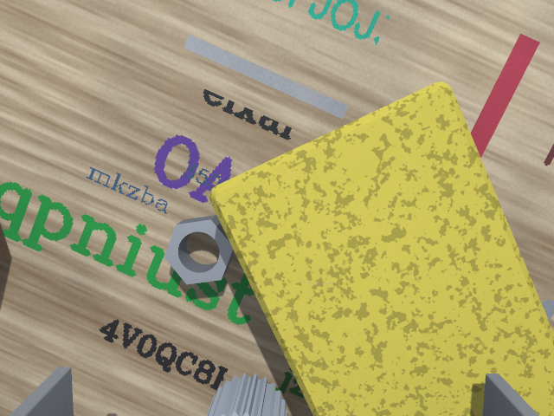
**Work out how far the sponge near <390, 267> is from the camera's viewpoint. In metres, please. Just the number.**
0.119

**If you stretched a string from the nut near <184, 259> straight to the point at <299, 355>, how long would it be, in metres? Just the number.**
0.049

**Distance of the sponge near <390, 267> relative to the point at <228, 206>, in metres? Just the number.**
0.045

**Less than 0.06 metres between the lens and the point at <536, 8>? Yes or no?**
No.

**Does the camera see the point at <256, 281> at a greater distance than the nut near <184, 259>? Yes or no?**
No.

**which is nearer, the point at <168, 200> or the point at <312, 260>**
point at <312, 260>

